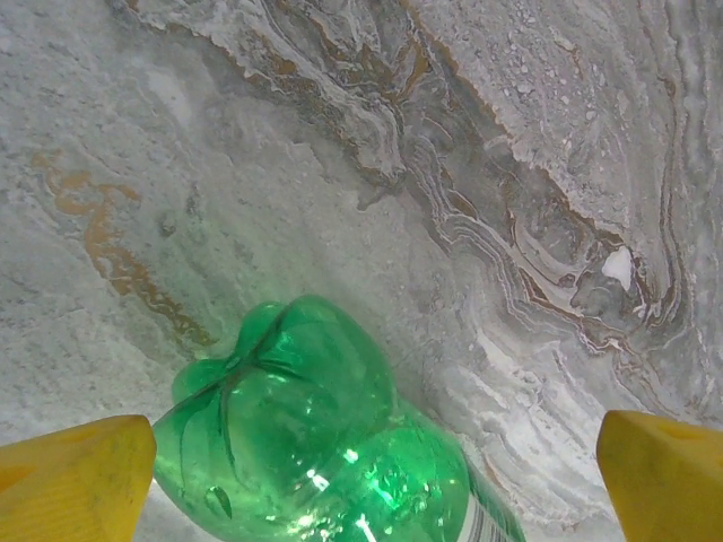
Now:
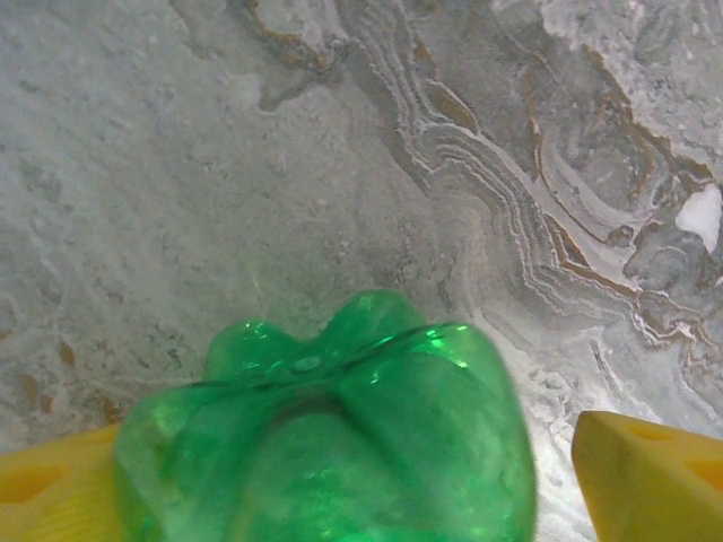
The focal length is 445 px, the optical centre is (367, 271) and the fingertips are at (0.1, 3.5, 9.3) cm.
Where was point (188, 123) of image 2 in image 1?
[319, 218]
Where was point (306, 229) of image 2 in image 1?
[380, 278]
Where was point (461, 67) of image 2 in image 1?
[467, 181]
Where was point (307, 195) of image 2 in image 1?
[381, 258]
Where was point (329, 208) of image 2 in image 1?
[393, 265]
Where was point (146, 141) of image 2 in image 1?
[297, 229]
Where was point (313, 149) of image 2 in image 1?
[385, 231]
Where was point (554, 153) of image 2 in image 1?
[522, 229]
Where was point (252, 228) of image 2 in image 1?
[351, 278]
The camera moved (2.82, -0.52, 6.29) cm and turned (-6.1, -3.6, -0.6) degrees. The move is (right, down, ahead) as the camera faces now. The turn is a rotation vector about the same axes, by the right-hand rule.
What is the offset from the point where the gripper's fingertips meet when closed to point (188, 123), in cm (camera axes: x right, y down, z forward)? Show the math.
Match in image 1: (319, 218)
Lens distortion: small
Corrected for the turn = (319, 218) rotated by (6.1, 3.6, 0.6) degrees = (347, 169)
Shift in x = 347 - 188 = 159 px
Pixels from centre = 347 - 367 = -20 px
Depth = (focal length × move right - pixels from centre × move ahead) / shift = (445 × 2.82 - (-20) × 6.29) / 159 = (1254.9 - (-125.8)) / 159 = 1380.7 / 159 = 8.7 cm
Right of the camera = (x - centre x) × depth / focal length = (188 - 367) × 8.7 / 445 = -3.5 cm
Down from the camera = (y - centre y) × depth / focal length = (123 - 271) × 8.7 / 445 = -2.9 cm
From the fingertips = (right, down, depth) - fingertips = (-3.5, -2.9, 8.7) - (0.1, 3.5, 9.3) = (-3.6, -6.4, -0.6) cm
Between the fingers? no
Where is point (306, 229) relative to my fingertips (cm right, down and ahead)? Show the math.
Match in image 1: (380, 278)
Lens distortion: small
Corrected for the turn = (380, 278) rotated by (6.1, 3.6, 0.6) degrees = (408, 231)
Shift in x = 408 - 306 = 102 px
Pixels from centre = 408 - 367 = 41 px
Depth = (focal length × move right - pixels from centre × move ahead) / shift = (445 × 2.82 - 41 × 6.29) / 102 = (1254.9 - 257.89) / 102 = 997.01 / 102 = 9.8 cm
Right of the camera = (x - centre x) × depth / focal length = (306 - 367) × 9.8 / 445 = -1.3 cm
Down from the camera = (y - centre y) × depth / focal length = (229 - 271) × 9.8 / 445 = -0.9 cm
From the fingertips = (right, down, depth) - fingertips = (-1.3, -0.9, 9.8) - (0.1, 3.5, 9.3) = (-1.4, -4.4, 0.5) cm
Between the fingers? no
